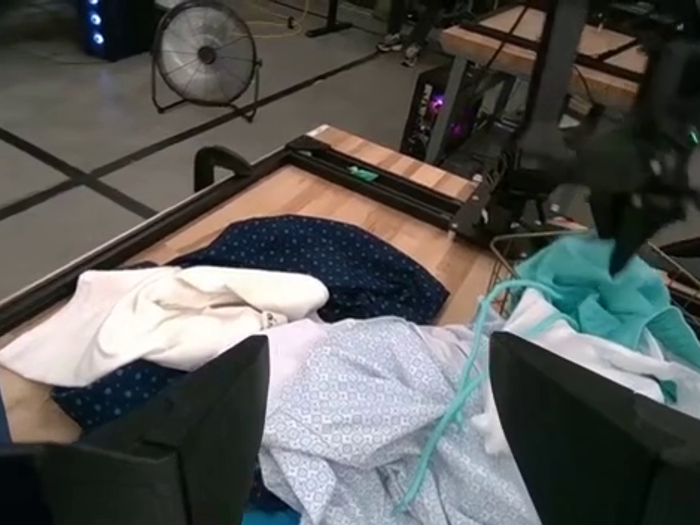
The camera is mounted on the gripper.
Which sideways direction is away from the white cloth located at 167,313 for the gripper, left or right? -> right
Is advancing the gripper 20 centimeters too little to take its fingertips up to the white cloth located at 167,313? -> Yep.
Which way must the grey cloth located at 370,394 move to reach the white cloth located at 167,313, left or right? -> left
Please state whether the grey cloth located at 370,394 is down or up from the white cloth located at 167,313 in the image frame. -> down
